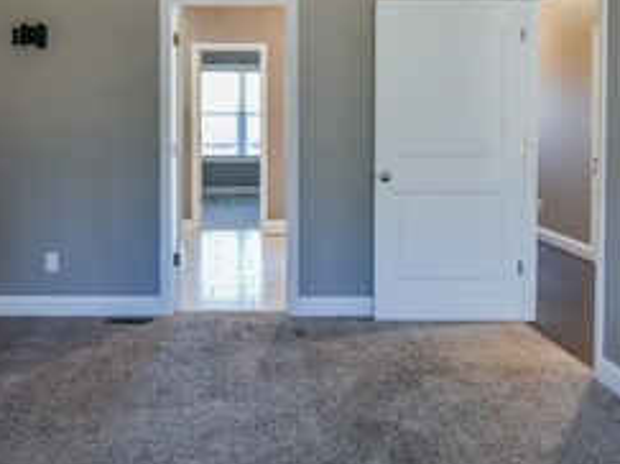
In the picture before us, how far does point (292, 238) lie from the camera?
13.0 ft

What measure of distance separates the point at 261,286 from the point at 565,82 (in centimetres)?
348

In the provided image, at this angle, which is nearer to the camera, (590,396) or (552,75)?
(590,396)

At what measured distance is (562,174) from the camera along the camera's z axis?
6151 millimetres

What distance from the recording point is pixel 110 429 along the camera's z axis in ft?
8.69

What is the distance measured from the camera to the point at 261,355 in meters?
3.47

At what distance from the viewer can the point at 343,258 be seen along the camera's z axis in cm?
408

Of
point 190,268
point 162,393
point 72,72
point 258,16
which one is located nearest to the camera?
point 162,393

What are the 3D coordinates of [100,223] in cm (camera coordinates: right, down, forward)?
(-133, -7, 387)

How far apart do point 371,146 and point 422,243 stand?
657 millimetres

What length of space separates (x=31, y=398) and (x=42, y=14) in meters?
2.23

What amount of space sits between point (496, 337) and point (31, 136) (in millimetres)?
2979

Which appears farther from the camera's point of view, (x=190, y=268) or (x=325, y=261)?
(x=190, y=268)

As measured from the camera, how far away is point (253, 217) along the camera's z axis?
314 inches

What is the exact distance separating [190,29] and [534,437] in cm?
536

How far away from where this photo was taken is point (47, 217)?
12.5 ft

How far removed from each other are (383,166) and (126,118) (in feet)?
5.26

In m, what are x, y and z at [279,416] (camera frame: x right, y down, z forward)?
(-0.16, 0.75, 2.84)

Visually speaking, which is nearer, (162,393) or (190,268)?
(162,393)

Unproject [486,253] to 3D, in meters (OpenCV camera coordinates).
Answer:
(1.02, 0.09, 4.04)

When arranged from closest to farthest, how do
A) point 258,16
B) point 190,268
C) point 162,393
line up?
point 162,393
point 190,268
point 258,16

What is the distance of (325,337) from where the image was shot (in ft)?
12.3

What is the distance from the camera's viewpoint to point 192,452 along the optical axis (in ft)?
8.27
